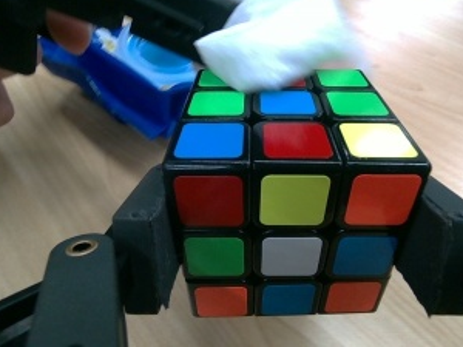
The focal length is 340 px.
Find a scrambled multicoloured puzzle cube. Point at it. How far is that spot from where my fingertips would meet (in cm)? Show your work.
Where the fingertips would meet: pixel (281, 181), depth ≈ 11.2 cm
Scrambled multicoloured puzzle cube: pixel (295, 165), depth ≈ 6.9 cm
Forward = object depth − fingertip depth = 6.9 − 11.2 = -4.3 cm
Right of the fingertips ≈ -0.1 cm
Down from the fingertips ≈ -0.6 cm
Straight-line distance = √(forward² + right² + down²) = √((-4.3)² + (-0.1)² + (-0.6)²) = 4.3 cm
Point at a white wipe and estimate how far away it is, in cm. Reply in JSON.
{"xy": [286, 34], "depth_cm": 10.3}
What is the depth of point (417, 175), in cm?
7.1
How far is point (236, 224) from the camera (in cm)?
7.7
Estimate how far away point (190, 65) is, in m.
0.234
